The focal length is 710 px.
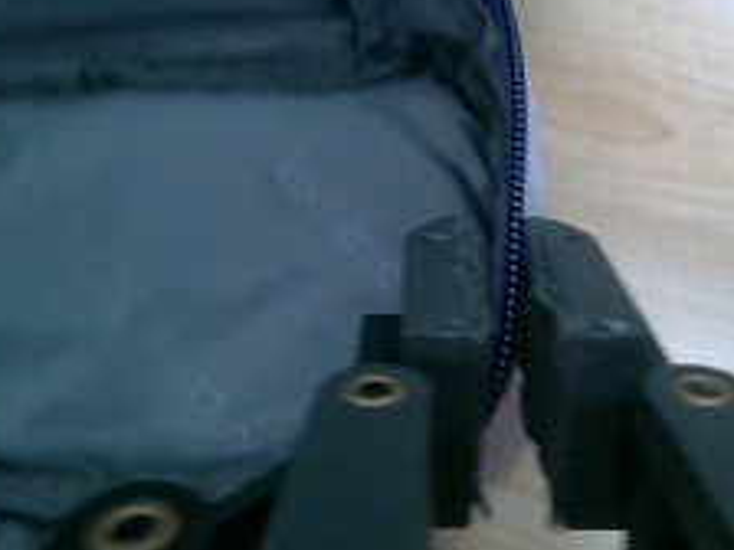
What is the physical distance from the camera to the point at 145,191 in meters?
0.160

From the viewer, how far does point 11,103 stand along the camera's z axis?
0.579 feet

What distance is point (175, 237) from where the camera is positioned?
151 mm

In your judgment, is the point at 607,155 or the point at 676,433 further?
the point at 607,155

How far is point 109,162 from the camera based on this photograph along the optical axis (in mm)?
166

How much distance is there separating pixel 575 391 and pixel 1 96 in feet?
0.525

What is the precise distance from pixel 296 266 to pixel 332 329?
1.7 cm

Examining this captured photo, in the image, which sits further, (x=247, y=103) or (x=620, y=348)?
(x=247, y=103)

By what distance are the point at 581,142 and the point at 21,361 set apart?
119mm

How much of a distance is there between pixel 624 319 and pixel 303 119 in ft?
0.340

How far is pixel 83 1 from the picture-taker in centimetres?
16.0

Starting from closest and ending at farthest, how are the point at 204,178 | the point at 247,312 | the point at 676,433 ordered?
the point at 676,433, the point at 247,312, the point at 204,178

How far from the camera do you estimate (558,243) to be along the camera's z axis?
0.093 meters

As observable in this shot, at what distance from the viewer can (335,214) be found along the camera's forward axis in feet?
0.477

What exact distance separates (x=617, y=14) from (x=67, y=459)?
144 millimetres

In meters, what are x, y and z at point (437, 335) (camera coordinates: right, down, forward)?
(0.008, 0.006, 0.076)

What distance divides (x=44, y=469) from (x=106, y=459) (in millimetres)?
11

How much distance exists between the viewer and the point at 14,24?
16.8cm

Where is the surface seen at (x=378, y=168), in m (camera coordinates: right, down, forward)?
(0.003, -0.022, 0.149)

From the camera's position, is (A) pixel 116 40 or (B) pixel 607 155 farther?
(A) pixel 116 40

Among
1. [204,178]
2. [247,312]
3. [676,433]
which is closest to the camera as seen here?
[676,433]

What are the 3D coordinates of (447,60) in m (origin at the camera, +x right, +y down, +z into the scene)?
(0.018, -0.047, 0.152)

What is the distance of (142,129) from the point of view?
6.59 inches
